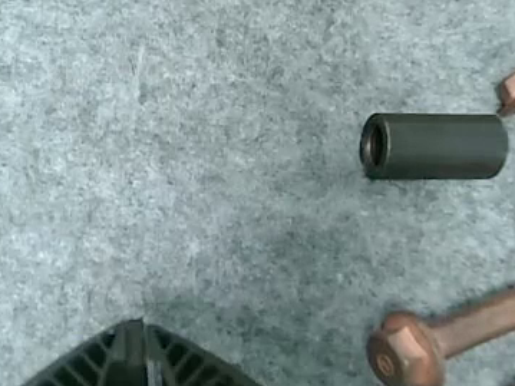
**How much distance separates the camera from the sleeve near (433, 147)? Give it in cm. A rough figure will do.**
17 centimetres

